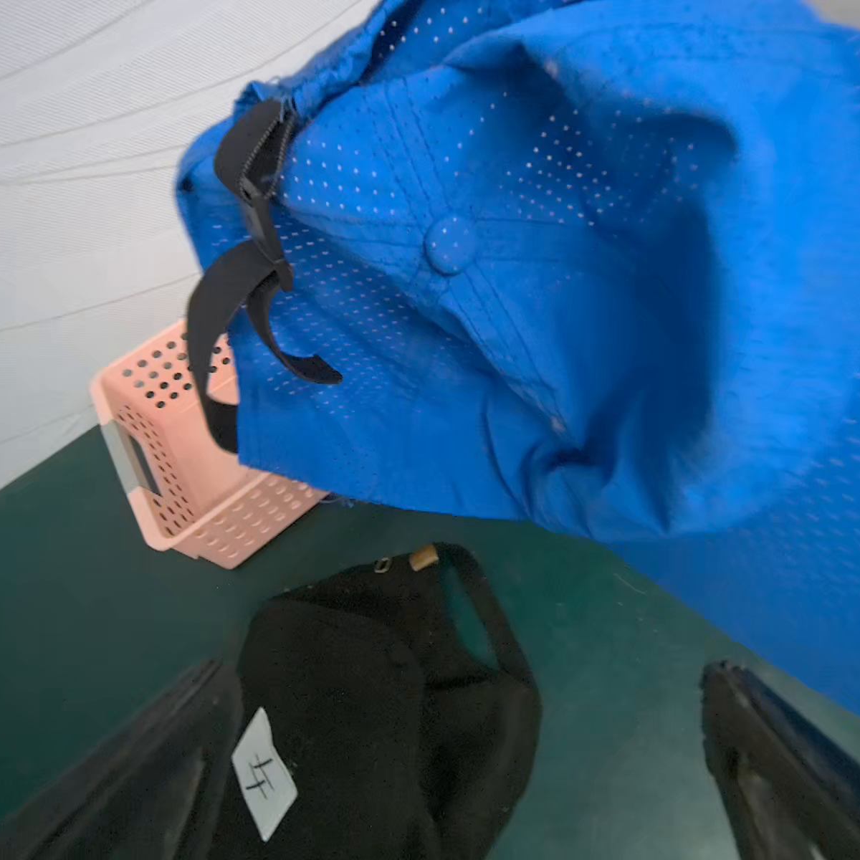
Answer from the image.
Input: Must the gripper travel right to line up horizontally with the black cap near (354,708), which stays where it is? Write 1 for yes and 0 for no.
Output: 0
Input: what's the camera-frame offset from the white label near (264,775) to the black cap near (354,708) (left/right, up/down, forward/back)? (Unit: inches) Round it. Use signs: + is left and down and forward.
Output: [-2, -1, 0]
